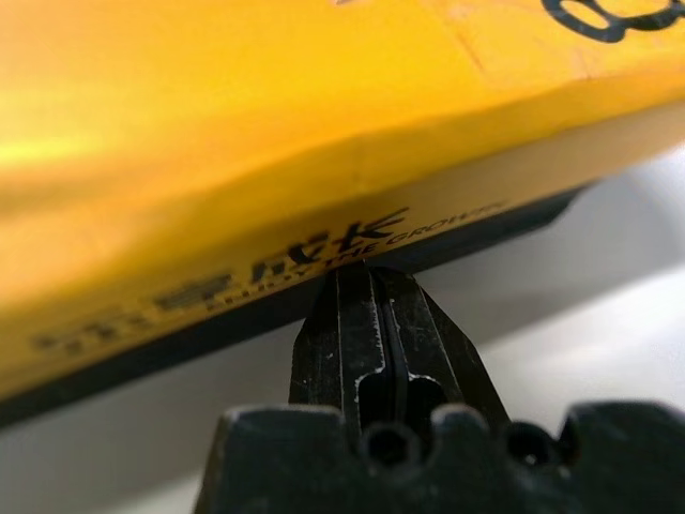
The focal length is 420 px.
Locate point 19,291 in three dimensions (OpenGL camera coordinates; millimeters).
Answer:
(-46, -5, -61)

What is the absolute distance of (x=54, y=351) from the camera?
0.08 m

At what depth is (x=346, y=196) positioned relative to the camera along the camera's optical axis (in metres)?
0.07

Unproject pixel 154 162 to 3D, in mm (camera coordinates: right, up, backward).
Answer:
(-27, 14, -62)

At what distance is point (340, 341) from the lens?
0.07 m

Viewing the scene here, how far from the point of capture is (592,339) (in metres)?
0.12

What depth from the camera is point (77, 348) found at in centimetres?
8.2

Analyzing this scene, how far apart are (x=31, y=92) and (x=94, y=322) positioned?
39mm

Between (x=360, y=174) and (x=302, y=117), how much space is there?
13 mm

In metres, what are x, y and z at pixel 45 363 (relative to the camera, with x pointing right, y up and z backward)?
(-0.058, -0.021, -0.083)

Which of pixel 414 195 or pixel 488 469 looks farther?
pixel 414 195

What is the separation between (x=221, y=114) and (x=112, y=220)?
0.02 metres

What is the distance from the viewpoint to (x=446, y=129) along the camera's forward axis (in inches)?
2.75

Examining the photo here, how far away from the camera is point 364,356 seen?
0.07 meters

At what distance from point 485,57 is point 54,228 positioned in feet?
0.24

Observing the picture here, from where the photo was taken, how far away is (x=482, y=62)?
2.74 inches

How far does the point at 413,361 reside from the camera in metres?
0.07

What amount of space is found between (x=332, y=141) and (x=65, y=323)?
0.06 metres
